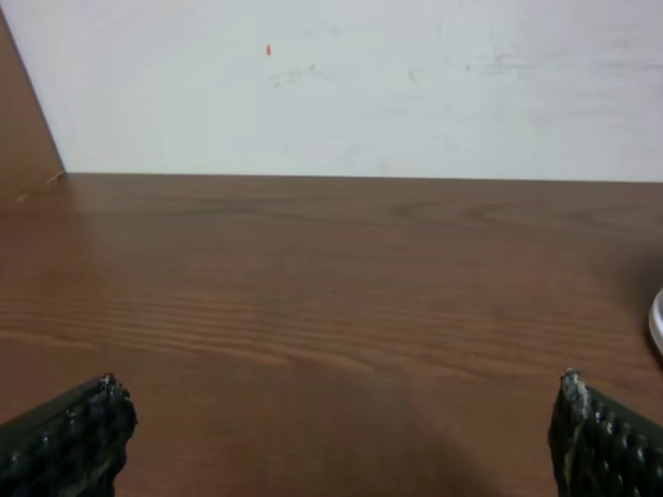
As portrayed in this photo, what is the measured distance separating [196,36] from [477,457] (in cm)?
55.1

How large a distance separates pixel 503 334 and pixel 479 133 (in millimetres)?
312

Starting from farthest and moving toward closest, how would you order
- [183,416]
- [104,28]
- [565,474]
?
[104,28] → [183,416] → [565,474]

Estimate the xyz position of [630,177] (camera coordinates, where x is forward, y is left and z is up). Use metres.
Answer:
(0.556, -0.381, 0.091)

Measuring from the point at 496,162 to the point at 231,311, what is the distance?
393mm

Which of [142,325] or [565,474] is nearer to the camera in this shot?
[565,474]

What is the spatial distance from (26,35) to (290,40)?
0.358 meters

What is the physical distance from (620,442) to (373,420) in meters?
0.223

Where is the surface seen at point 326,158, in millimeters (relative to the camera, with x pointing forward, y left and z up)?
(615, 6, 124)

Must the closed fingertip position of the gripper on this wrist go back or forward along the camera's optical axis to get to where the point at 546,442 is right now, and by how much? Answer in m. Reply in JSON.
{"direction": "forward", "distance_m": 0.165}

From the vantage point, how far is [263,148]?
62.3 cm

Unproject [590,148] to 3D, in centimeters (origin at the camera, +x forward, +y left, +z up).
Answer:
(54.6, -32.3, 12.5)

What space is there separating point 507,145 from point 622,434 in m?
0.543

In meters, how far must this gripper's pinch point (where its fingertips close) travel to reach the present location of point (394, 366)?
0.233

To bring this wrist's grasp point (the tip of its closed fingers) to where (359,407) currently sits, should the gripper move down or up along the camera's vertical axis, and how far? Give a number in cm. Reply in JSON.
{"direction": "down", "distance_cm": 7.0}

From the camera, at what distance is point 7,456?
0.066m

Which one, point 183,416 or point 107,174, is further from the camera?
point 107,174

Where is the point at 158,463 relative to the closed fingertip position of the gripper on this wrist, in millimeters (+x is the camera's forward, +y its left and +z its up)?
(171, 104, -93)

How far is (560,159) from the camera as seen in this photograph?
56.0 cm

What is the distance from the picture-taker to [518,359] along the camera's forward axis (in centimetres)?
31.6

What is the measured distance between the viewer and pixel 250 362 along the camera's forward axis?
0.332 metres

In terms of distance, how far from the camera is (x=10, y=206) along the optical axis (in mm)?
600

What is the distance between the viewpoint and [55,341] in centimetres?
36.3

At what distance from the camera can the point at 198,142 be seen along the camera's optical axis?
2.089ft

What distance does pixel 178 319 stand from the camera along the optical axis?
1.245 feet

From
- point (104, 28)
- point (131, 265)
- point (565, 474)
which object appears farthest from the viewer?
point (104, 28)

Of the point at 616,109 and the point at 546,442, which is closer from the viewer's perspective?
the point at 546,442
